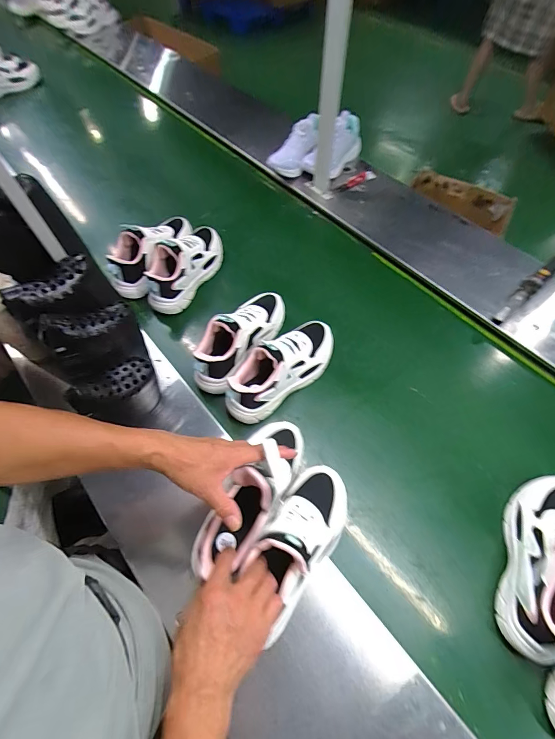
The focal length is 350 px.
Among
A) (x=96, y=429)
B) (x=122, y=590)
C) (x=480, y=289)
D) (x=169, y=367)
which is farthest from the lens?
(x=480, y=289)

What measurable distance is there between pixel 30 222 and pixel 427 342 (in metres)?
0.74

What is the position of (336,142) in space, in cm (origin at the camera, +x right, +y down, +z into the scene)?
(15.0, -58.0, 88.9)

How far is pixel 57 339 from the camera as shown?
54.2 cm

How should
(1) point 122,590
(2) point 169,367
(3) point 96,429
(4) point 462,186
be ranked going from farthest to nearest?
(4) point 462,186 > (2) point 169,367 > (1) point 122,590 > (3) point 96,429

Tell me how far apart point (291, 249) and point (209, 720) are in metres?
0.86

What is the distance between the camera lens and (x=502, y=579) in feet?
1.72

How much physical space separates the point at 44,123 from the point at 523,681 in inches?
72.60

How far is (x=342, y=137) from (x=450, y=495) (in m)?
0.90

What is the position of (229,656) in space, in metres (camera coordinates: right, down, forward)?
(-0.048, 0.285, 0.346)

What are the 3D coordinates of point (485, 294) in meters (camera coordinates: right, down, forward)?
(0.462, -0.168, 0.775)

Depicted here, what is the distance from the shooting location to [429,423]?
2.135ft

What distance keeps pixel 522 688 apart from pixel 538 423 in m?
0.40

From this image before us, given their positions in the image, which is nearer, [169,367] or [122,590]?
[122,590]

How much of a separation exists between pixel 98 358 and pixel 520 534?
723 mm

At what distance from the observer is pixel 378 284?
2.749ft

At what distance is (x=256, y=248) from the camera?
35.89 inches

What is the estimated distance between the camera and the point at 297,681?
0.45 m

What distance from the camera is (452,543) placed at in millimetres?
555

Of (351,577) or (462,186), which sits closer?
(351,577)

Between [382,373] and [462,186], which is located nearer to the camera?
[382,373]

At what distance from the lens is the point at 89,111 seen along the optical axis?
5.203 feet

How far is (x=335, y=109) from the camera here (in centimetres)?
80.6
